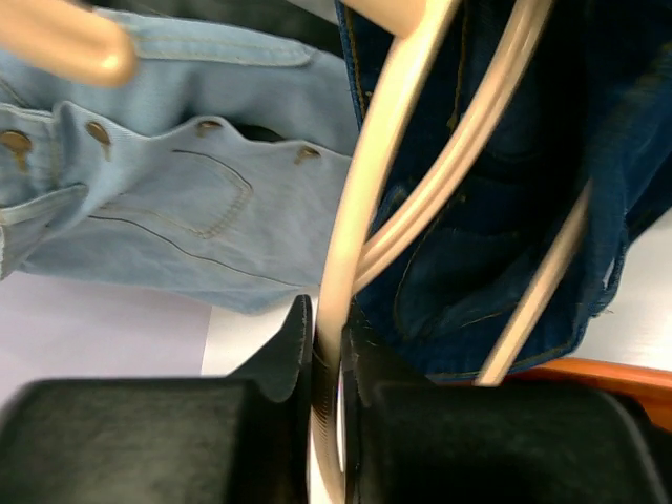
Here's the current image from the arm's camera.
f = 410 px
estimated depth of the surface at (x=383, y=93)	8.7 cm
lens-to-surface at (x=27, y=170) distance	26.4 cm
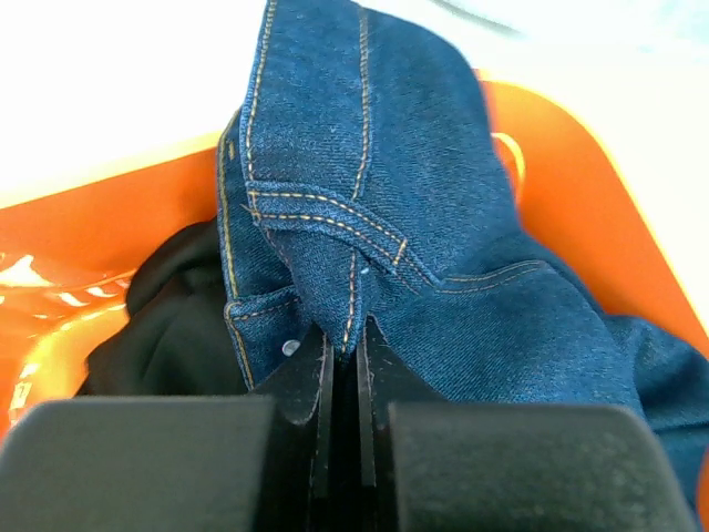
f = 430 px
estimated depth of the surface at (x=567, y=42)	37.3 cm
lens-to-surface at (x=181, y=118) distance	35.9 cm
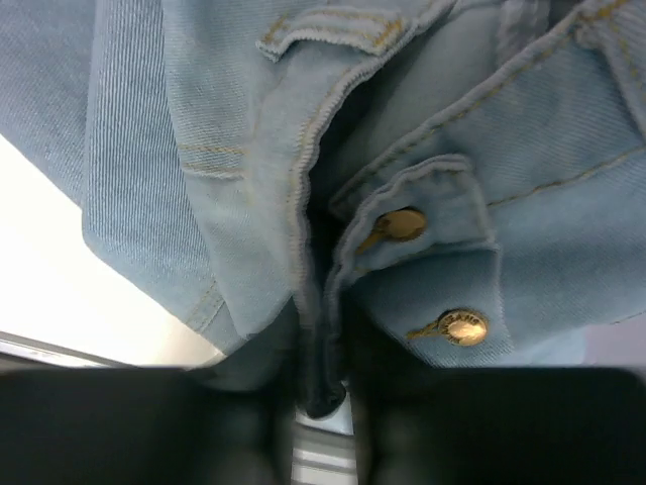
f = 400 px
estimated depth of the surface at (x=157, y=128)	14.2 cm
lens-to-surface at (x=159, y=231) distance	16.6 cm
